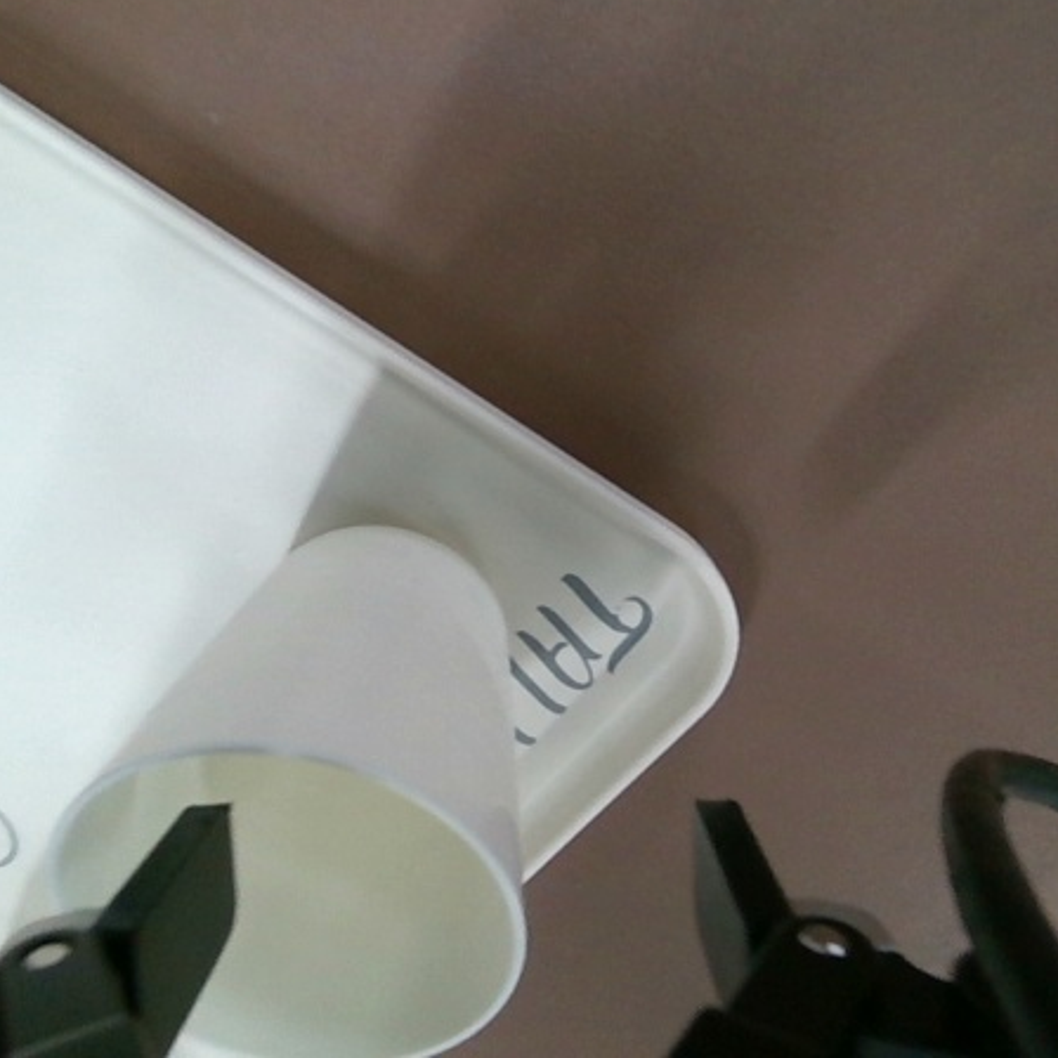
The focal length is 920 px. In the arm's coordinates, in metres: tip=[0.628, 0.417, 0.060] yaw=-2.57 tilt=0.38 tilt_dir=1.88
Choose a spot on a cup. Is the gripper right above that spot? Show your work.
Cup: pixel (341, 714)
Where the gripper would land: (462, 827)
Error right in the image ≈ -0.014 m
Error up in the image ≈ 0.040 m
Image right, in the arm's axes = (cos(yaw), sin(yaw)) = (cos(-2.57), sin(-2.57)) = (-0.841, -0.541)
Image up, in the arm's axes = (-sin(yaw), cos(yaw)) = (0.541, -0.841)
Move = error right * image right + error up * image up = -0.014 * (-0.841, -0.541) + 0.040 * (0.541, -0.841) = (0.033, -0.026) m
Target = tip + move = (0.628, 0.417) + (0.033, -0.026) = (0.661, 0.391) m
Distance to move = sqrt(0.033^2 + (-0.026)^2) = 0.042 m
Lined up (within 0.02 m)? 0.042 >= 0.02, so no
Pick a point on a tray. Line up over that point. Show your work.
Tray: pixel (57, 419)
Where the gripper would land: (462, 827)
Error right in the image ≈ -0.096 m
Error up in the image ≈ 0.052 m
Image right, in the arm's axes = (cos(yaw), sin(yaw)) = (cos(-2.57), sin(-2.57)) = (-0.841, -0.541)
Image up, in the arm's axes = (-sin(yaw), cos(yaw)) = (0.541, -0.841)
Move = error right * image right + error up * image up = -0.096 * (-0.841, -0.541) + 0.052 * (0.541, -0.841) = (0.109, 0.008) m
Target = tip + move = (0.628, 0.417) + (0.109, 0.008) = (0.737, 0.425) m
Distance to move = sqrt(0.109^2 + 0.008^2) = 0.109 m
Already lined up (within 0.02 m)? 0.109 >= 0.02, so no
